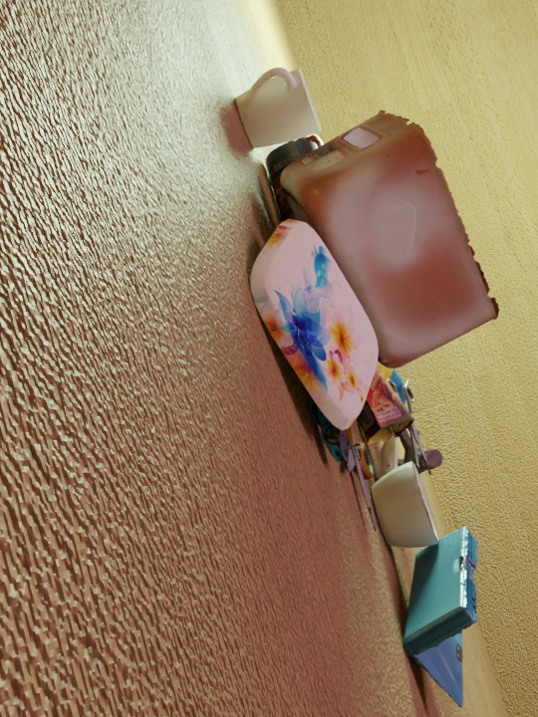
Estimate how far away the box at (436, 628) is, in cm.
113.7
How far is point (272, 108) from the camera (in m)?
1.10
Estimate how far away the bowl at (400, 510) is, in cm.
122.0
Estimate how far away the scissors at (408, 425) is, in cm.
128.3
